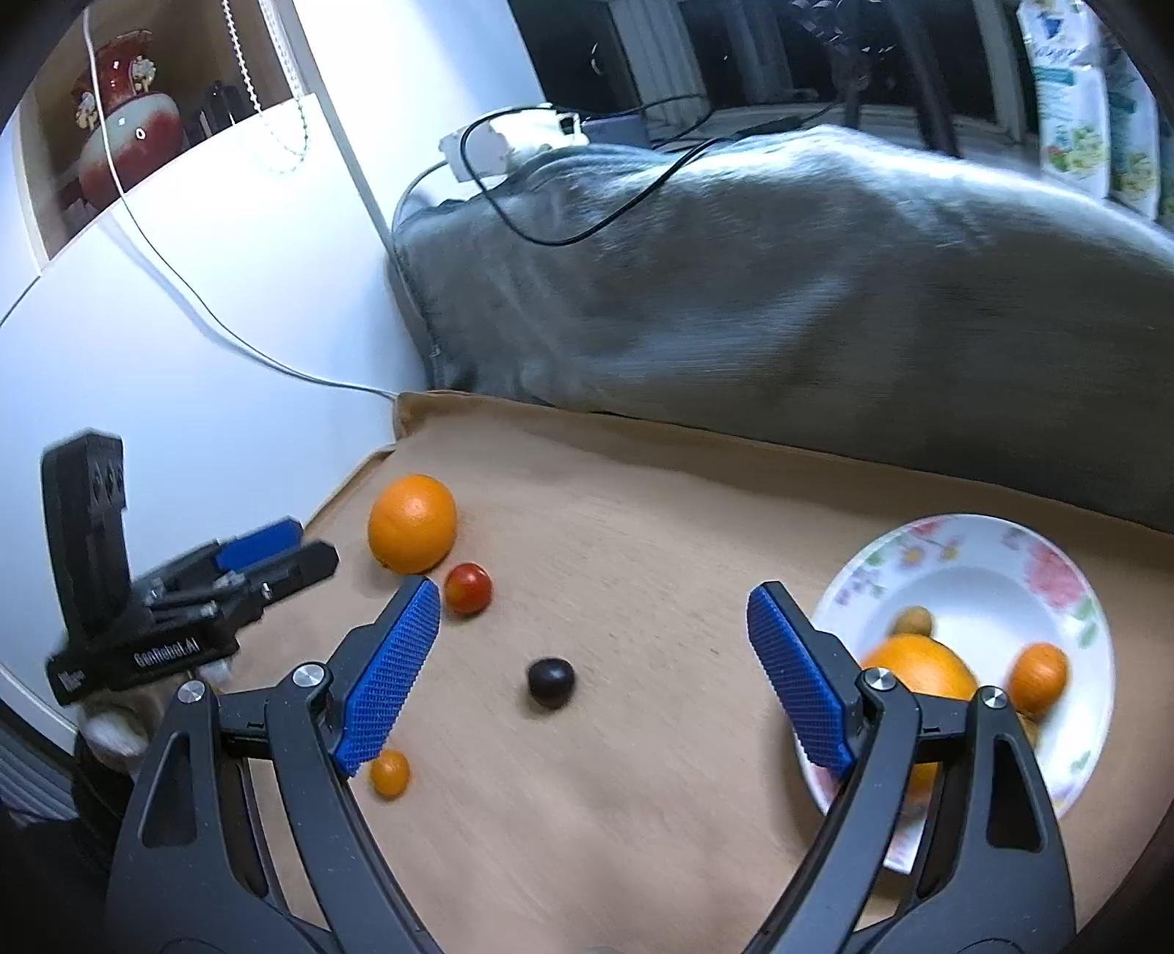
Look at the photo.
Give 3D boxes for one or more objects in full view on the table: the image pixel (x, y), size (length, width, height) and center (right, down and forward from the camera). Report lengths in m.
black round fruit: [551, 681]; [0.025, 0.021, 0.018]; [-0.018, 0.109, 0.220] m

